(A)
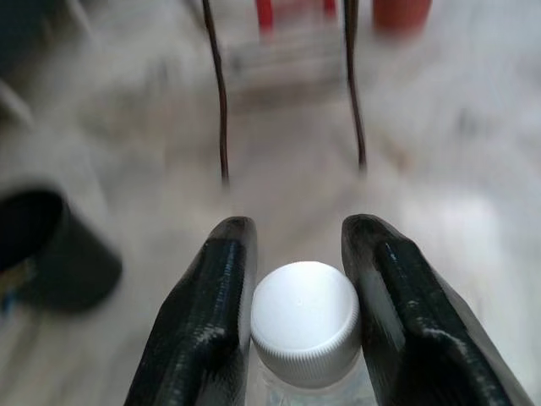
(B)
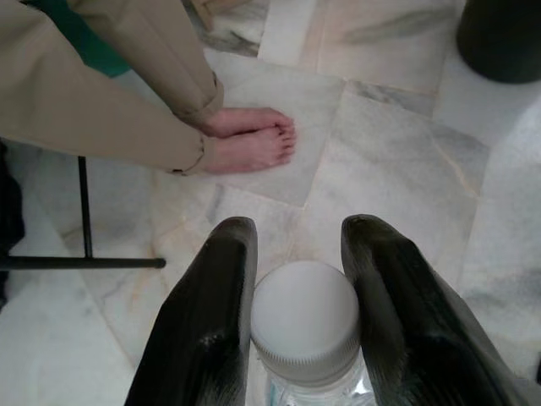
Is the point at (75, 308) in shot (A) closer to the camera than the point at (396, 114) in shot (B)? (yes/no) No
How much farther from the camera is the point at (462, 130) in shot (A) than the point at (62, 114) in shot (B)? 68 centimetres
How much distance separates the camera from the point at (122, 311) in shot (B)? 79 centimetres
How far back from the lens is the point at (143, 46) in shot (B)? 51 centimetres
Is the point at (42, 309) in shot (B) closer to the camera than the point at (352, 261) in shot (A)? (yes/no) No
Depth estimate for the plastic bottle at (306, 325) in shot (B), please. 8 centimetres
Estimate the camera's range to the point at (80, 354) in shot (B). 79 centimetres
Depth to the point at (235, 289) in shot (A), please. 7 centimetres
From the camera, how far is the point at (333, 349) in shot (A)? 7 centimetres
